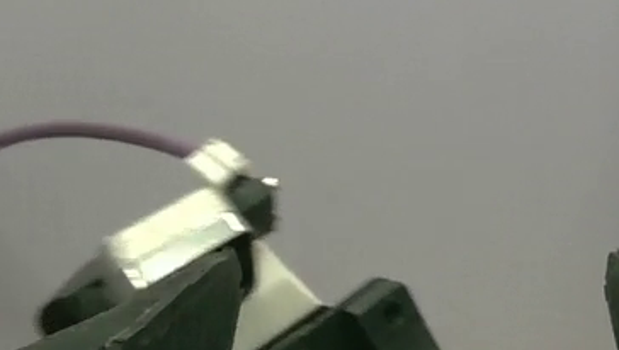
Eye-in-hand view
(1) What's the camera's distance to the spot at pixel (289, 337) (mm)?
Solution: about 272 mm
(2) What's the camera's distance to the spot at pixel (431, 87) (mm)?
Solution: about 664 mm
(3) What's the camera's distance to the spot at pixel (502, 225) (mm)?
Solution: about 707 mm
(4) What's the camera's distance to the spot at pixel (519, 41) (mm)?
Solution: about 658 mm
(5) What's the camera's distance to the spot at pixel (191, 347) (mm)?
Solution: about 120 mm
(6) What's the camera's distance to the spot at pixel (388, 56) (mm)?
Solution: about 653 mm
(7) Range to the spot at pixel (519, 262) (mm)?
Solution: about 720 mm
